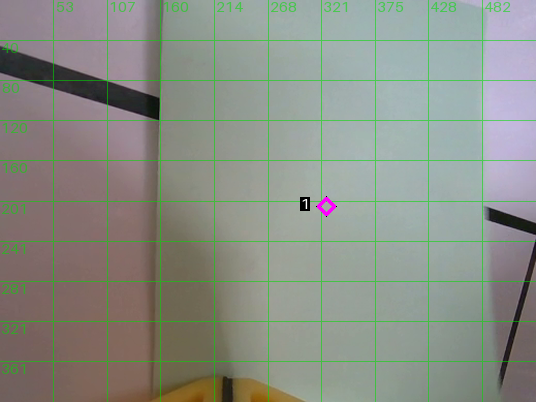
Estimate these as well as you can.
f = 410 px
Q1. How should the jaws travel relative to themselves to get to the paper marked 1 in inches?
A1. right by 0.9, up by 1.5, forward by 1.0

